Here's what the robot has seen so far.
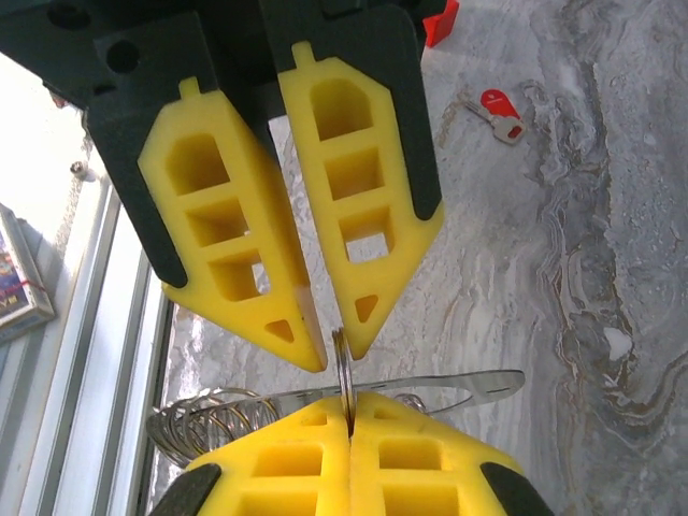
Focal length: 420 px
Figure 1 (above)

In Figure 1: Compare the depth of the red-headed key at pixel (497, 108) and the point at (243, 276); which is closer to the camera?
point at (243, 276)
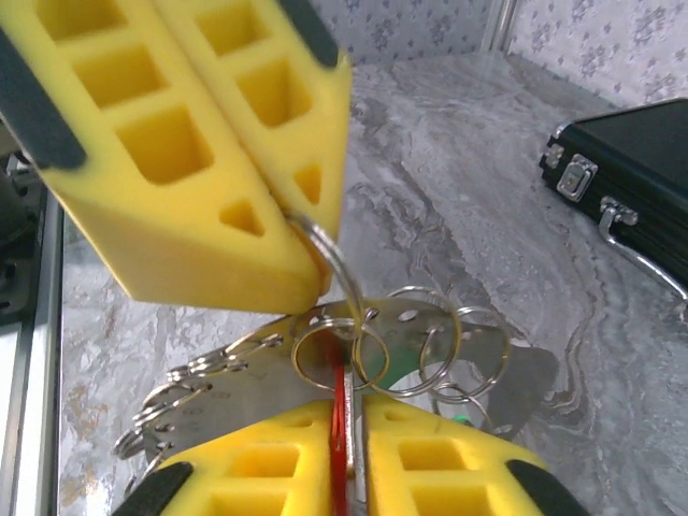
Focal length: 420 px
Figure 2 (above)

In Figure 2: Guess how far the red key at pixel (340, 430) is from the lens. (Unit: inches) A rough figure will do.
3
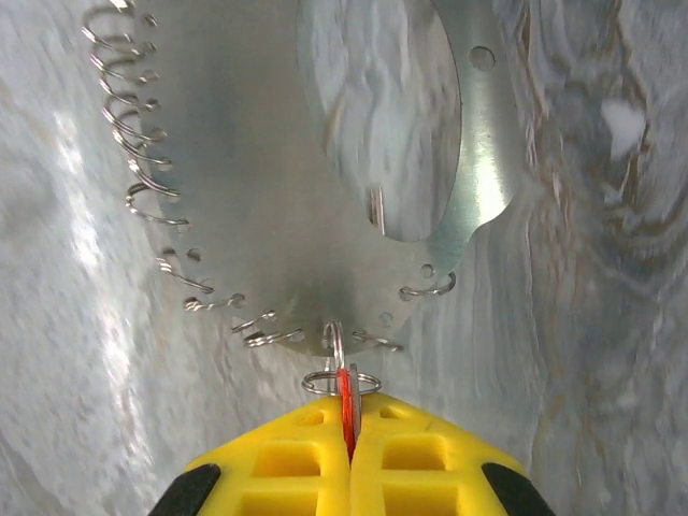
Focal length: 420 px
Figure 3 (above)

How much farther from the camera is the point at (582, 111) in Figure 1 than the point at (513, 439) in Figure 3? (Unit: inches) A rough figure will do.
8
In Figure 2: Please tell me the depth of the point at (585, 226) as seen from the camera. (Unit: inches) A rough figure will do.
16
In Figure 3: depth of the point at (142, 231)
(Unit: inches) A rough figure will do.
5
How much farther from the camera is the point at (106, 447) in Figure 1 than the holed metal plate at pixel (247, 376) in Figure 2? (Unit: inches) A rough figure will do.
6
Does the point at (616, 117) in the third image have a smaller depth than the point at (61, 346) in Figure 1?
yes
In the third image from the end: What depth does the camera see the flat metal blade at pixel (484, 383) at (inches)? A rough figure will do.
10
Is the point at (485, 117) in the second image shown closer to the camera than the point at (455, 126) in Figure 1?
no
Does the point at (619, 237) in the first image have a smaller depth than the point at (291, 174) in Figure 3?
no
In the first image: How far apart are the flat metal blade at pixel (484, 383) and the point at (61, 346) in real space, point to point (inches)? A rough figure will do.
10
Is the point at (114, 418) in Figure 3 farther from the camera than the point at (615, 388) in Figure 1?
no
